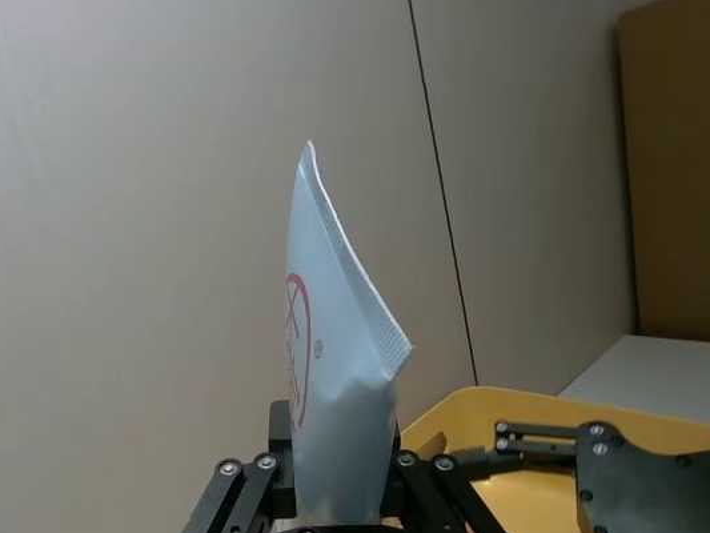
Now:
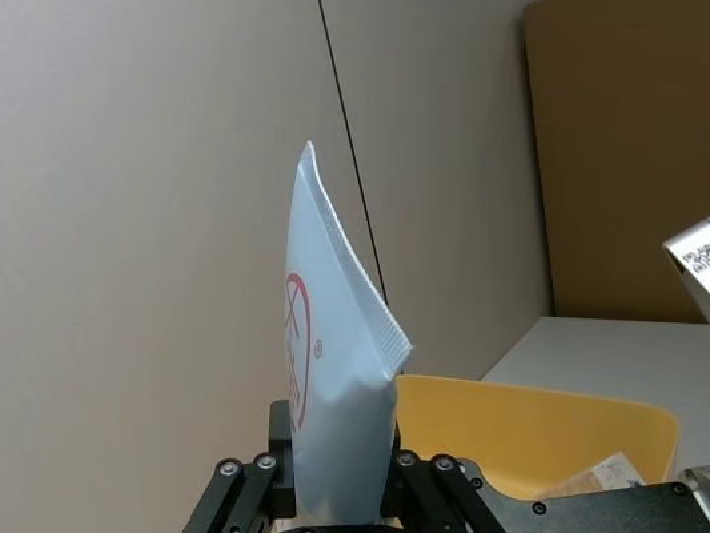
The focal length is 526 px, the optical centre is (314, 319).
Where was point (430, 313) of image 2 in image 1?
[507, 325]
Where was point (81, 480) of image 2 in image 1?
[174, 464]
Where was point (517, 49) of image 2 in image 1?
[610, 58]
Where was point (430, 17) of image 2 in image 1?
[521, 29]
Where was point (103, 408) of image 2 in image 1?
[196, 399]
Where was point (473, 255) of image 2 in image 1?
[553, 268]
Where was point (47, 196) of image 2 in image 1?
[158, 202]
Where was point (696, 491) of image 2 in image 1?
out of view
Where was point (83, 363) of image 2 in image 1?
[181, 356]
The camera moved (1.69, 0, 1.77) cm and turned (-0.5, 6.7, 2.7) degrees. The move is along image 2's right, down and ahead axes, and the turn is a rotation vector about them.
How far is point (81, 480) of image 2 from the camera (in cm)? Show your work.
Match in image 1: (174, 464)
Lens distortion: small
With the camera's turn undone = (174, 464) rotated by (0.5, -6.7, -2.7) degrees = (113, 473)
Disparity in x = 113 - 81 = 32 px
Pixels from centre = 113 - 314 = -201 px
Depth = (focal length * move right - pixels from centre * move ahead) / disparity = (526 * 1.69 - (-201) * 1.77) / 32 = (888.94 - (-355.77)) / 32 = 1244.71 / 32 = 38.9 cm
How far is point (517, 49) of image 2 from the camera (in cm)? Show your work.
Match in image 1: (610, 58)
Lens distortion: small
With the camera's turn undone = (610, 58) rotated by (0.5, -6.7, -2.7) degrees = (523, 55)
Disparity in x = 523 - 517 = 6 px, too small to triangulate
Depth by eye ~ 81.9 cm
